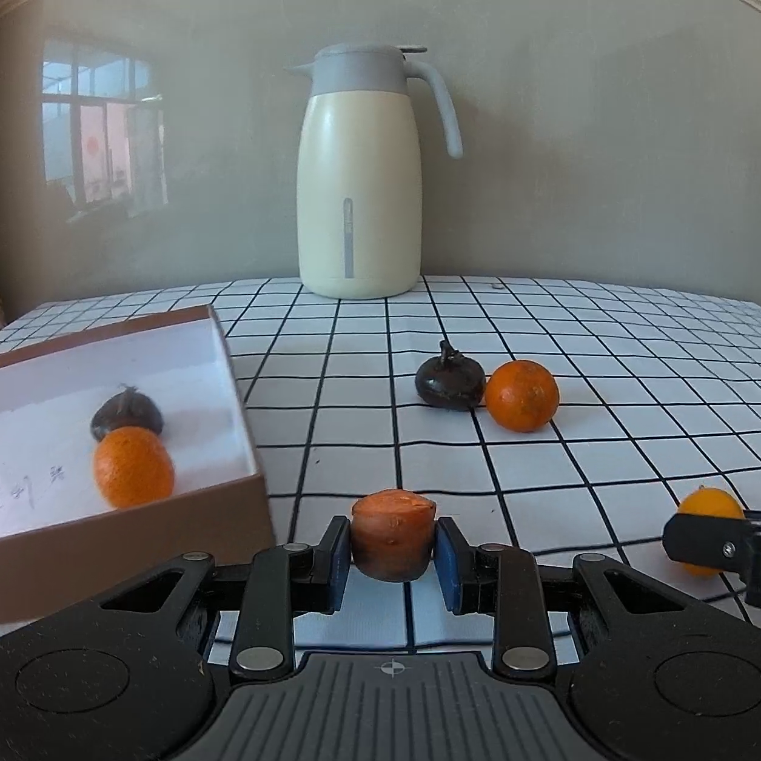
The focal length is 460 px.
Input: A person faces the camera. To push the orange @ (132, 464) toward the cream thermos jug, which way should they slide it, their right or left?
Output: left
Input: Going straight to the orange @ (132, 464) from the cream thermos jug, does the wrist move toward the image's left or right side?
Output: left
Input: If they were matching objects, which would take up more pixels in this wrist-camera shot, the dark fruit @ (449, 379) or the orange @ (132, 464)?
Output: the orange
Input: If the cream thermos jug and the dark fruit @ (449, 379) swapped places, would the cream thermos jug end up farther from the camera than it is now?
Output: no
